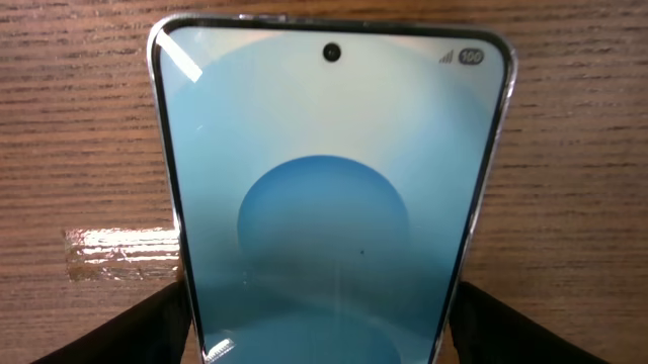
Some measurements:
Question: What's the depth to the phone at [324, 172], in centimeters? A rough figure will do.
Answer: Approximately 8 cm.

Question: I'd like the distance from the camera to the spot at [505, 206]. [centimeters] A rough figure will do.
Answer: Approximately 9 cm.

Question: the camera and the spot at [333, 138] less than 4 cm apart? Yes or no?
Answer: No.

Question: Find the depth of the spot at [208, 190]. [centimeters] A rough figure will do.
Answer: Approximately 8 cm.

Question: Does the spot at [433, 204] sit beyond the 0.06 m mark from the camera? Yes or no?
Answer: Yes.

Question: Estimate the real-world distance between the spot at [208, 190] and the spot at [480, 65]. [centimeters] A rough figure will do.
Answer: Approximately 7 cm.

